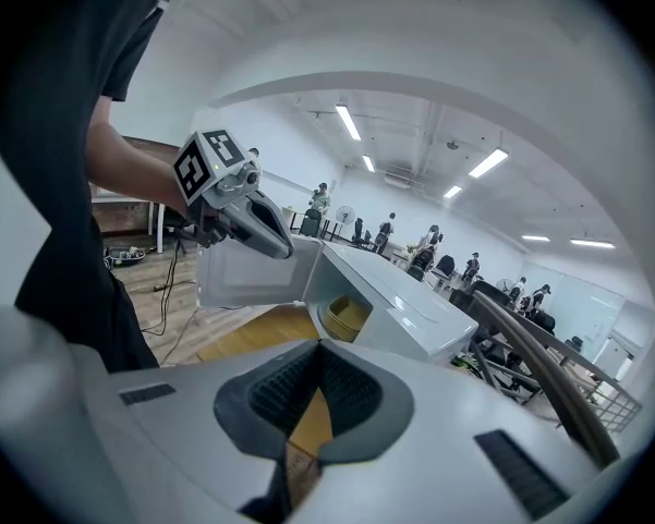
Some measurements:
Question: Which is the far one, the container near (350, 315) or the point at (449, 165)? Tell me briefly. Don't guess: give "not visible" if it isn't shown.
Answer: The point at (449, 165) is deeper.

